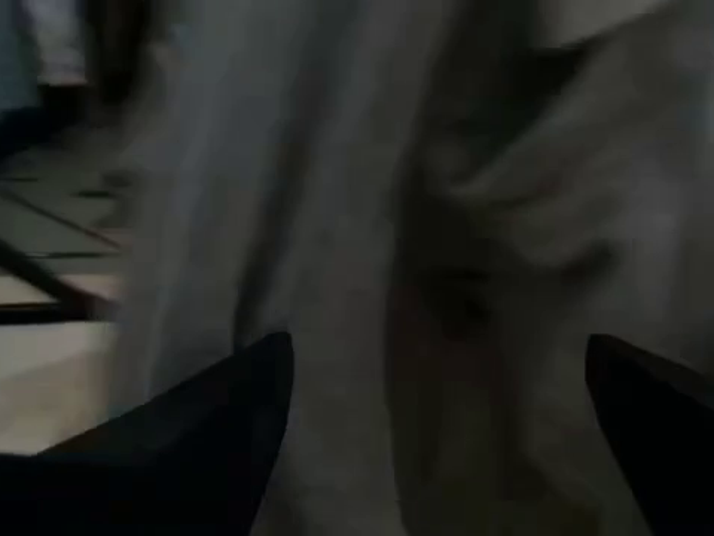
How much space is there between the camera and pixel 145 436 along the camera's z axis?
0.207 ft

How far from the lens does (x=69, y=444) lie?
0.207ft

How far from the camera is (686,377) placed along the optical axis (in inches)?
3.05

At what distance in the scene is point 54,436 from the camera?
16.67 inches

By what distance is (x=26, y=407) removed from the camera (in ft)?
1.462

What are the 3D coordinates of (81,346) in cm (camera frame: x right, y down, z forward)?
(-29.0, 8.3, 53.1)

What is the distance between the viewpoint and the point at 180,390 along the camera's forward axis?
77mm

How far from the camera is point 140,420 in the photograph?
0.221 feet

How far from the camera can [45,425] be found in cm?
43.2

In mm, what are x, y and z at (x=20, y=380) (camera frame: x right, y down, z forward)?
(-311, 104, 469)

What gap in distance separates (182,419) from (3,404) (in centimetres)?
48.6

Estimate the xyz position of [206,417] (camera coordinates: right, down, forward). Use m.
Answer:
(-0.021, 0.021, 0.070)

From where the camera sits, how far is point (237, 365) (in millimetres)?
87
